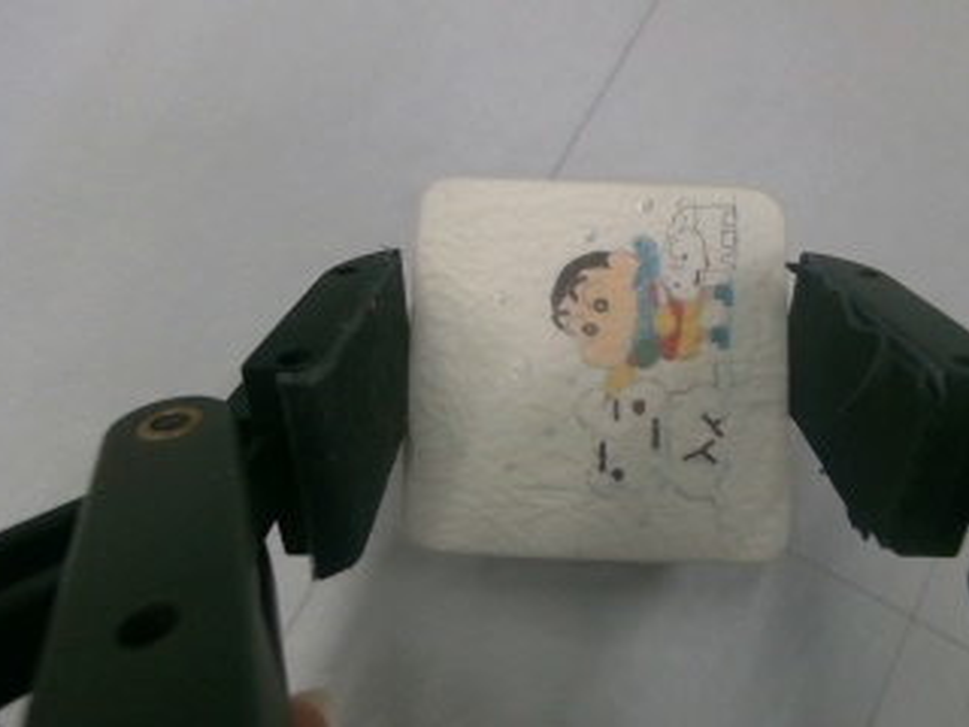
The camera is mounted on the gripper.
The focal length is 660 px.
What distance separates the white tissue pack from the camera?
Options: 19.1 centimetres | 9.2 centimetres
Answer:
9.2 centimetres
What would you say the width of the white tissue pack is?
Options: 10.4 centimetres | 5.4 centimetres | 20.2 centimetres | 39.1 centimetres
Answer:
5.4 centimetres
